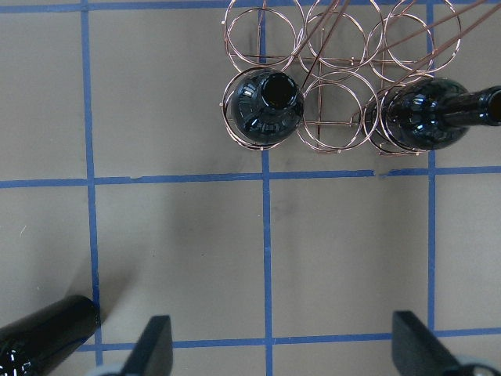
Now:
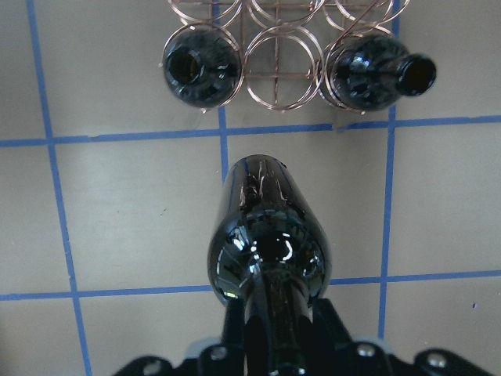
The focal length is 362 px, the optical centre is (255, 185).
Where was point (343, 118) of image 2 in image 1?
[384, 165]
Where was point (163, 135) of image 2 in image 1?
[206, 178]
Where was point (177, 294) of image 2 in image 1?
[209, 349]
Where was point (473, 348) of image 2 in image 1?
out of view
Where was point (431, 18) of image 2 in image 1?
[465, 73]
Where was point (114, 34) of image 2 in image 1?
[165, 81]
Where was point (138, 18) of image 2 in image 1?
[190, 67]
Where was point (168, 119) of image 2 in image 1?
[212, 162]
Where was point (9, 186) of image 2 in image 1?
[43, 227]
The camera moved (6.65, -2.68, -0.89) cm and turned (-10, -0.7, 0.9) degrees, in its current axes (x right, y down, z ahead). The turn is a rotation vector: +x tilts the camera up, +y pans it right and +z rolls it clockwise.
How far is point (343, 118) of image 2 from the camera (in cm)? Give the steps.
Same point in image 1: (384, 165)
Lens distortion: small
With the camera's turn undone = (384, 165) rotated by (10, 0.7, -0.9) degrees = (392, 98)
Parallax in x = 392 - 343 = 49 px
Pixels from centre = 392 - 255 = 137 px
Depth = (focal length × move right - pixels from centre × move ahead) / parallax = (362 × 6.65 - 137 × (-0.89)) / 49 = (2407.3 - (-121.93)) / 49 = 2529.23 / 49 = 51.6 cm
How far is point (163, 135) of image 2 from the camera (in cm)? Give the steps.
Same point in image 1: (206, 178)
Lens distortion: small
With the camera's turn undone = (206, 178) rotated by (10, 0.7, -0.9) degrees = (209, 115)
Parallax in x = 209 - 163 = 46 px
Pixels from centre = 209 - 255 = -46 px
Depth = (focal length × move right - pixels from centre × move ahead) / parallax = (362 × 6.65 - (-46) × (-0.89)) / 46 = (2407.3 - 40.94) / 46 = 2366.36 / 46 = 51.4 cm
